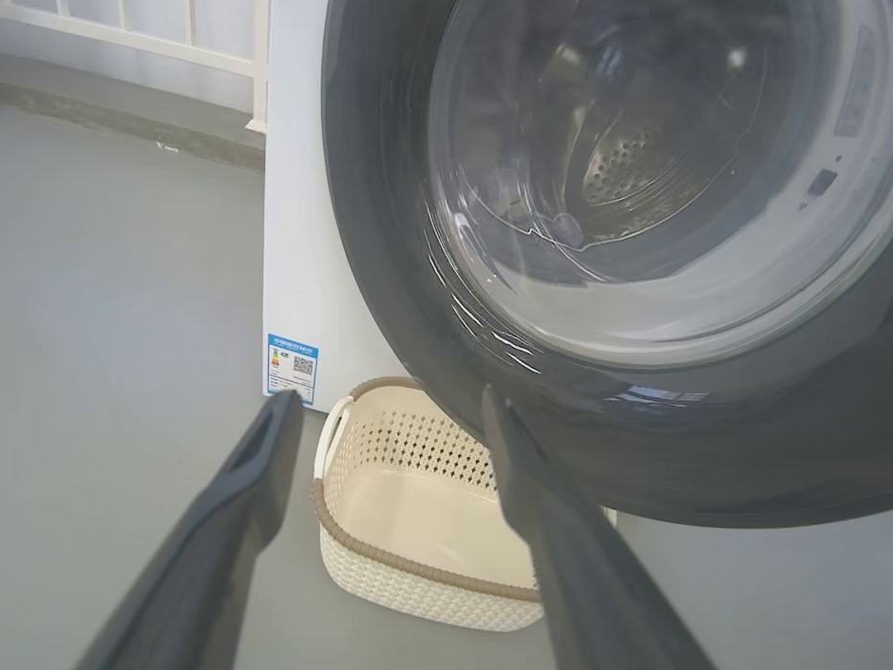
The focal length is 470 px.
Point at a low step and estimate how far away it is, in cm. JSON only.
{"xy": [92, 105], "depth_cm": 105.5}
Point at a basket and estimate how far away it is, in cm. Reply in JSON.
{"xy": [407, 584], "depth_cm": 38.7}
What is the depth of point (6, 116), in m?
1.115
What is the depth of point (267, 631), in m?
0.416
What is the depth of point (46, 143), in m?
1.062
